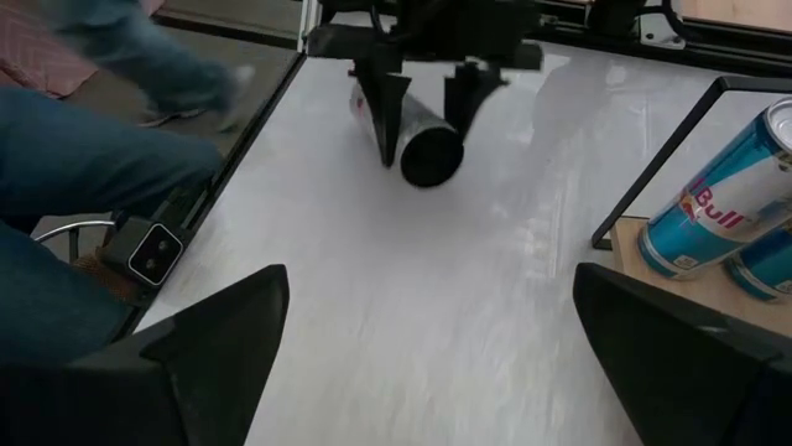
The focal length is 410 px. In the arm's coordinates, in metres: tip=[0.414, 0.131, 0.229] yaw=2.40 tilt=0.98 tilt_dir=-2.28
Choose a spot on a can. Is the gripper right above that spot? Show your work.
Can: at (430, 148)
Where the gripper would land: (418, 428)
Error right in the image ≈ 0.014 m
Error up in the image ≈ 0.189 m
Image right, in the arm's axes = (cos(yaw), sin(yaw)) = (cos(2.40), sin(2.40)) = (-0.737, 0.675)
Image up, in the arm's axes = (-sin(yaw), cos(yaw)) = (-0.675, -0.737)
Move = error right × image right + error up × image up = 0.014 × (-0.737, 0.675) + 0.189 × (-0.675, -0.737) = (-0.138, -0.130) m
Goal = tip + move = (0.414, 0.131) + (-0.138, -0.130) = (0.276, 0.001) m
Length of the move = √((-0.138)² + (-0.130)²) = 0.190 m
Lined up (within 0.02 m)? 0.190 ≥ 0.02, so no
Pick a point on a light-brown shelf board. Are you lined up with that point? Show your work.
Light-brown shelf board: at (710, 290)
Where the gripper would land: (418, 428)
Error right in the image ≈ 0.219 m
Error up in the image ≈ 0.084 m
Image right, in the arm's axes = (cos(yaw), sin(yaw)) = (cos(2.40), sin(2.40)) = (-0.737, 0.675)
Image up, in the arm's axes = (-sin(yaw), cos(yaw)) = (-0.675, -0.737)
Move = error right × image right + error up × image up = 0.219 × (-0.737, 0.675) + 0.084 × (-0.675, -0.737) = (-0.218, 0.086) m
Goal = tip + move = (0.414, 0.131) + (-0.218, 0.086) = (0.196, 0.217) m
Length of the move = √((-0.218)² + 0.086²) = 0.234 m
Lined up (within 0.02 m)? 0.234 ≥ 0.02, so no
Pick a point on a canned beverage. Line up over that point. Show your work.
Canned beverage: at (733, 205)
Where the gripper would land: (418, 428)
Error right in the image ≈ 0.182 m
Error up in the image ≈ 0.095 m
Image right, in the arm's axes = (cos(yaw), sin(yaw)) = (cos(2.40), sin(2.40)) = (-0.737, 0.675)
Image up, in the arm's axes = (-sin(yaw), cos(yaw)) = (-0.675, -0.737)
Move = error right × image right + error up × image up = 0.182 × (-0.737, 0.675) + 0.095 × (-0.675, -0.737) = (-0.198, 0.053) m
Goal = tip + move = (0.414, 0.131) + (-0.198, 0.053) = (0.216, 0.184) m
Length of the move = √((-0.198)² + 0.053²) = 0.205 m
Lined up before moving (within 0.02 m)? 0.205 ≥ 0.02, so no
